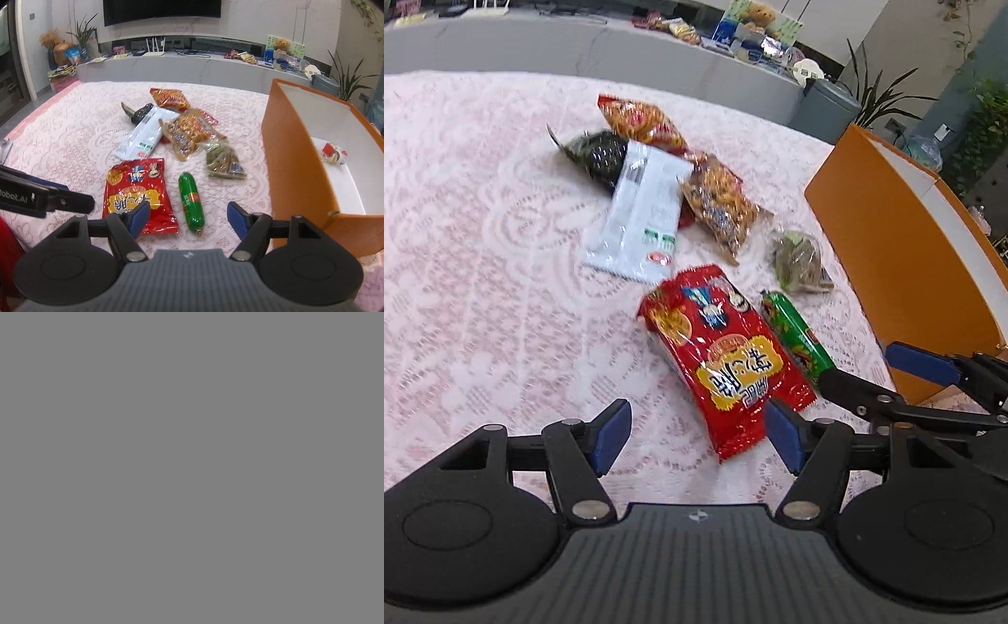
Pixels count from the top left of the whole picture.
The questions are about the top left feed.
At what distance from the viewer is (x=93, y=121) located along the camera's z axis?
0.383 m

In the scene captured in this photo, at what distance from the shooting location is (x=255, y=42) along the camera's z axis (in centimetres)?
132.2

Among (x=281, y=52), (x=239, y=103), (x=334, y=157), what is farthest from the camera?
(x=281, y=52)

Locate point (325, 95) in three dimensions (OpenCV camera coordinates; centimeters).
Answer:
(28.1, -13.7, 27.4)

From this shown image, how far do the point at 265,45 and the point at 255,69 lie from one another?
36.3 centimetres

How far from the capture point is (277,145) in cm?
24.4

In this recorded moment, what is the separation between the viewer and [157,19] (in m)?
1.329

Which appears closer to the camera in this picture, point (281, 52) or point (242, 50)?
point (281, 52)

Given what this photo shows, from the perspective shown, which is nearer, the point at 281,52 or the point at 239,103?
the point at 239,103

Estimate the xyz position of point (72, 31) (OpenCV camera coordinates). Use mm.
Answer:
(-1448, -1613, 1407)

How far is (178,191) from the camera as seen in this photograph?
0.246m

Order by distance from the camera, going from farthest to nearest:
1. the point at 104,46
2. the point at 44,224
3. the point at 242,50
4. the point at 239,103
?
1. the point at 104,46
2. the point at 242,50
3. the point at 239,103
4. the point at 44,224

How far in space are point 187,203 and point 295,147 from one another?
0.142 meters

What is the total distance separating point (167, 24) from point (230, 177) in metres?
1.774

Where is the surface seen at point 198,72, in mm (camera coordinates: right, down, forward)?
(74, -777, 1428)

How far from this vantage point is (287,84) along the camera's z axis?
286mm

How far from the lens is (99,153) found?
30.0cm

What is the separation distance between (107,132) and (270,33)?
65.80 inches

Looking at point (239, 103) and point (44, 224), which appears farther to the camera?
point (239, 103)

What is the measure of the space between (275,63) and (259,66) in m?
0.176

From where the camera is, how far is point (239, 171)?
25.6cm

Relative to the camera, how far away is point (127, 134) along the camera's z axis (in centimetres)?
34.1

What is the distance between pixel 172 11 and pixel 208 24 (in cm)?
35.8
